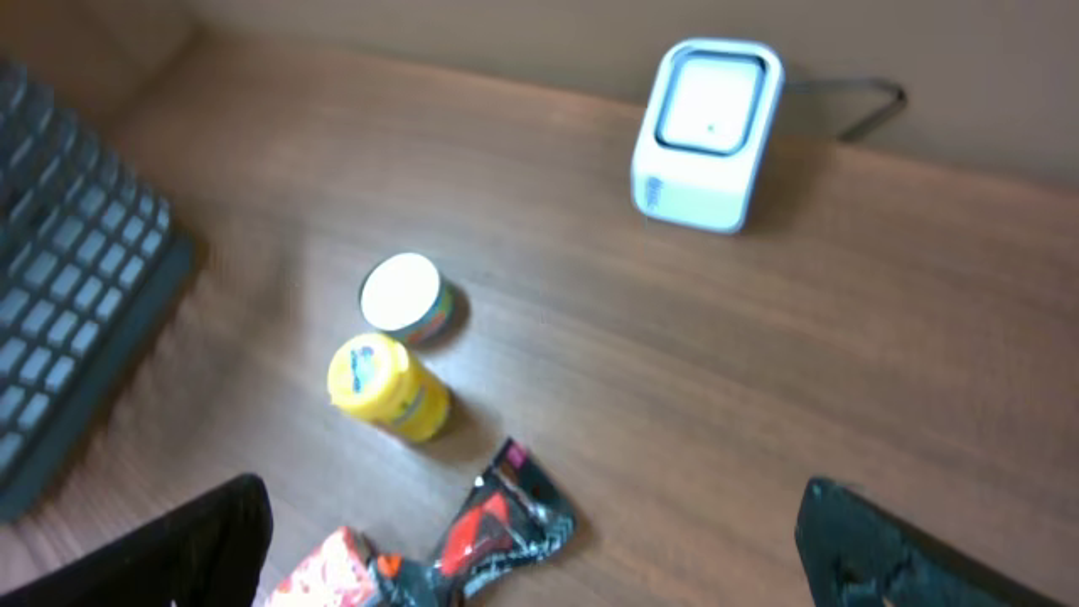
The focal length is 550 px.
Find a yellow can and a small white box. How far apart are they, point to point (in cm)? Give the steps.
Yellow can: pixel (383, 386), depth ≈ 34.8 cm
Small white box: pixel (717, 90), depth ≈ 41.3 cm
Difference across the image ≈ 31.8 cm
Depth difference = 41.3 − 34.8 = 6.5 cm
Distance = √(difference across the image² + depth difference²) = √(31.8² + 6.5²) = 32.5 cm
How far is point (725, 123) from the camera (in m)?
0.406
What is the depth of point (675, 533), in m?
0.354
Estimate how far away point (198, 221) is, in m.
0.613
